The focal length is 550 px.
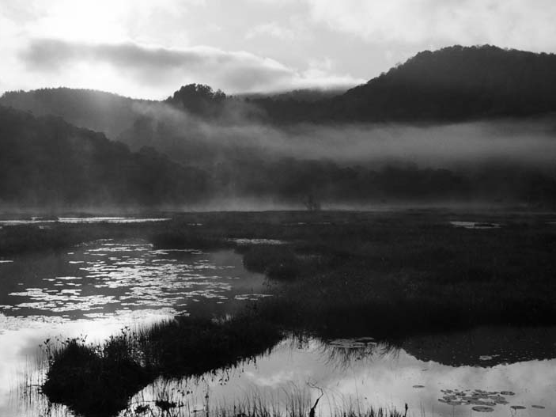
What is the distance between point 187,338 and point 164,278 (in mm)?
15782

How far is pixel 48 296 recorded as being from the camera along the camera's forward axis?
2696cm

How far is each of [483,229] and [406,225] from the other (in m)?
12.2

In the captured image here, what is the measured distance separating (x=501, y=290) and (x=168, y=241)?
130 ft

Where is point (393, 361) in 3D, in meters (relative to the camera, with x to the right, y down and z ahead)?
(3.43, 4.54, 16.49)

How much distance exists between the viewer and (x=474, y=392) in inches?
538

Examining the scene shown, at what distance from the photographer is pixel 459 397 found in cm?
1325

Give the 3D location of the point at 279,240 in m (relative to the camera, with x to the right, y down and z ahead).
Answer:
(0.17, 3.30, 57.75)

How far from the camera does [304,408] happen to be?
1259cm

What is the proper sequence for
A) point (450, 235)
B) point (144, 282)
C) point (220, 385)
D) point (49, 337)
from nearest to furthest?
1. point (220, 385)
2. point (49, 337)
3. point (144, 282)
4. point (450, 235)

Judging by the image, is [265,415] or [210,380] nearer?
[265,415]

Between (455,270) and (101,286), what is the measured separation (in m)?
19.2

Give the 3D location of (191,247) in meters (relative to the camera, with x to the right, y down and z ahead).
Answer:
(-8.55, 3.85, 55.05)

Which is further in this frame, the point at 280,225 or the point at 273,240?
the point at 280,225

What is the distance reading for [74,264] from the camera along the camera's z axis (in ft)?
129

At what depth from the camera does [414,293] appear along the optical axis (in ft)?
77.7

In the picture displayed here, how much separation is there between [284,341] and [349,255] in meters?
21.7

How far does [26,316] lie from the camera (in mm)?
22177

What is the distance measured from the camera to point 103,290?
28.4 meters

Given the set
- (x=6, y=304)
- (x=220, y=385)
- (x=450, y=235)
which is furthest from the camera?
(x=450, y=235)

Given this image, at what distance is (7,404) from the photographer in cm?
1317

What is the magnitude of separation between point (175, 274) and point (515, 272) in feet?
63.5

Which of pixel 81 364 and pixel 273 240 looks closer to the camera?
pixel 81 364
